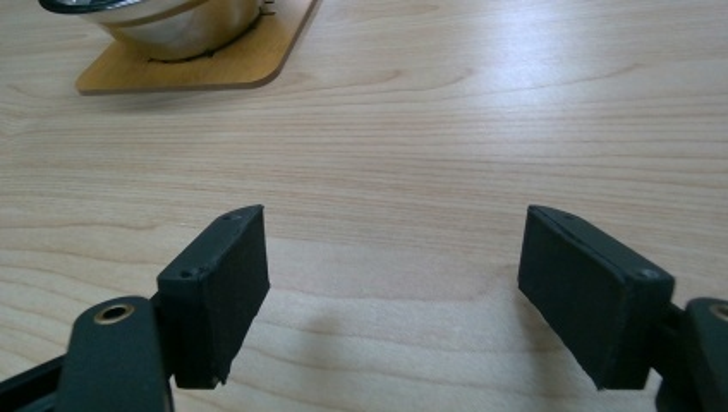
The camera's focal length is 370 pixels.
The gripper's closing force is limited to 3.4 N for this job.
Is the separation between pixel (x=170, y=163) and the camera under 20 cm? Yes
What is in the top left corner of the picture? It is a shiny metal bowl or pot with a dark rim, only partly in view.
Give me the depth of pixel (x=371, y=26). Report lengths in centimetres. 20.9 cm
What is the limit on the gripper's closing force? 3.4 N
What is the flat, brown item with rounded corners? A wooden board or trivet
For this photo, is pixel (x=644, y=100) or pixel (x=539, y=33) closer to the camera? Pixel (x=644, y=100)
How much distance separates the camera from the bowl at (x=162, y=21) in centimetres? 18.4 cm
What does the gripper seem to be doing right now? Hovering open and empty over a table
